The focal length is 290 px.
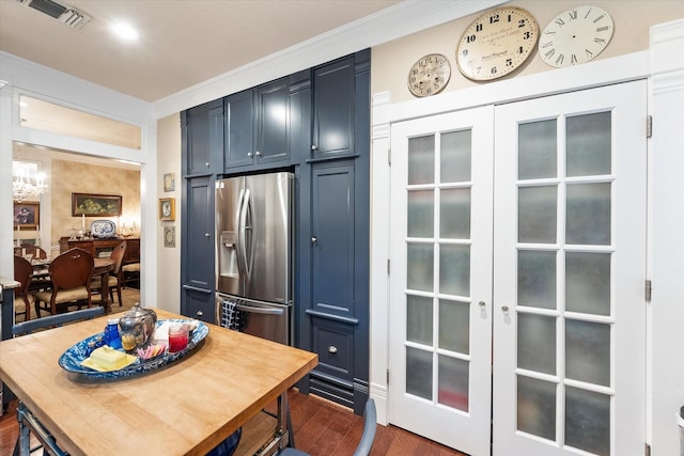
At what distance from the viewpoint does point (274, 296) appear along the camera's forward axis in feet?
7.96

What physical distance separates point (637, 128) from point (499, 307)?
1073 millimetres

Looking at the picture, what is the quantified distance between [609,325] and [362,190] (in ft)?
4.98

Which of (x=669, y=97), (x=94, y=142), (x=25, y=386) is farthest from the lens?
(x=94, y=142)

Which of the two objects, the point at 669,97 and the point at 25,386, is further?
the point at 669,97

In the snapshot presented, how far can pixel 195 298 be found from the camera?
3105mm

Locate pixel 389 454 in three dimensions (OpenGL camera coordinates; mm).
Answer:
(282, -1345, -1744)

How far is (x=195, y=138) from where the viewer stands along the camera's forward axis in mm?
3111

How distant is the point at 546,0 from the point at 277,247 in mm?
2264

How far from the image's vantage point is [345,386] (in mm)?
2164

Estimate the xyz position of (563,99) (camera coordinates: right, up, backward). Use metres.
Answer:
(1.13, 0.65, -1.50)

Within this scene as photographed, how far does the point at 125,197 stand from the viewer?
22.3 feet

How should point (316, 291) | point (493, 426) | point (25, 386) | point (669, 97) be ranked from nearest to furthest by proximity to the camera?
point (25, 386) < point (669, 97) < point (493, 426) < point (316, 291)

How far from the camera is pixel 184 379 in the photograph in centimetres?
106

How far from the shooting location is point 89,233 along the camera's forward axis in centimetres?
616

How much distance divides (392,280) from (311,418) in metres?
1.13

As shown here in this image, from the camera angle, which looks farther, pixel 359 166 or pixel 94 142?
pixel 94 142

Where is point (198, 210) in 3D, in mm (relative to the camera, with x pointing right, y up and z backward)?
(-1513, 180, -3094)

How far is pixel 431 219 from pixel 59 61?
3478 millimetres

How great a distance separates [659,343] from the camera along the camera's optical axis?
1.32m

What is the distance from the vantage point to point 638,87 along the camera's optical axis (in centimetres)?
136

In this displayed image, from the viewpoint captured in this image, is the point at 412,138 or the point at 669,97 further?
the point at 412,138

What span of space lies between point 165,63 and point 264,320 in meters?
2.44
